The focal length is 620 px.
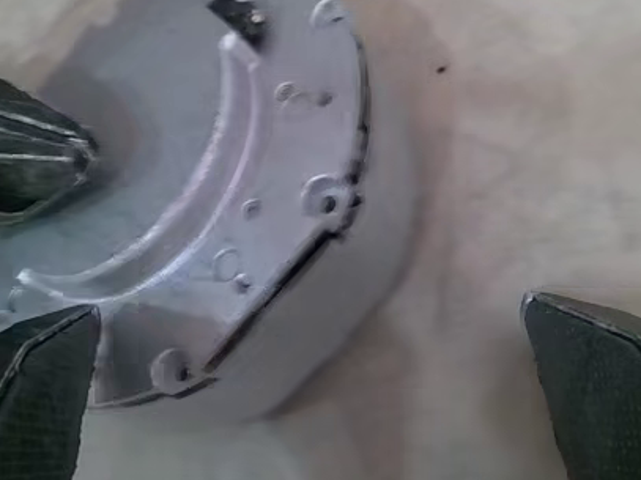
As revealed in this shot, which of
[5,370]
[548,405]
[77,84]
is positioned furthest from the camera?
[77,84]

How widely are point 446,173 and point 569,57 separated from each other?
0.099 feet

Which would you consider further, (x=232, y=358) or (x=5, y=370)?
(x=232, y=358)

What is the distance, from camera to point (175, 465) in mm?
121

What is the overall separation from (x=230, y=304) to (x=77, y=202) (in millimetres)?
43

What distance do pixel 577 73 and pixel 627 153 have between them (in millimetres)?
18

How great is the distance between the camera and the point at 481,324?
0.107 m

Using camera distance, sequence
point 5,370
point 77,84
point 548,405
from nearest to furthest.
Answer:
point 5,370, point 548,405, point 77,84

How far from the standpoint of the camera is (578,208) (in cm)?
10.8

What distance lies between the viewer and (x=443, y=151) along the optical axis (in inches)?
4.79

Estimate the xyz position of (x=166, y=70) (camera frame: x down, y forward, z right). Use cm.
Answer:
(-3.2, 11.6, -2.9)

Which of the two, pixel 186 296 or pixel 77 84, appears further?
pixel 77 84

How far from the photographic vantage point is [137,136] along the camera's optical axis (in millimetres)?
113

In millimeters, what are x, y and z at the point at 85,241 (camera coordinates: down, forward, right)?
(0, 109, -42)

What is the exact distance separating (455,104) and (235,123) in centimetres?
4.7

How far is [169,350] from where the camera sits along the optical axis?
0.302 feet

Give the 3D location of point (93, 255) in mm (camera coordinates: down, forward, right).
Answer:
(3, 107, -40)

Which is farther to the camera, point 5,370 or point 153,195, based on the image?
point 153,195

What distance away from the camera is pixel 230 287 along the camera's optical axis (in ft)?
0.306

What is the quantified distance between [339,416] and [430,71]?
0.071m

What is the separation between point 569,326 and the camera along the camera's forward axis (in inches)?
3.46

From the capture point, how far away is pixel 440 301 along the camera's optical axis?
111 mm

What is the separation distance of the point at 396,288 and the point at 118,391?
2.03 inches
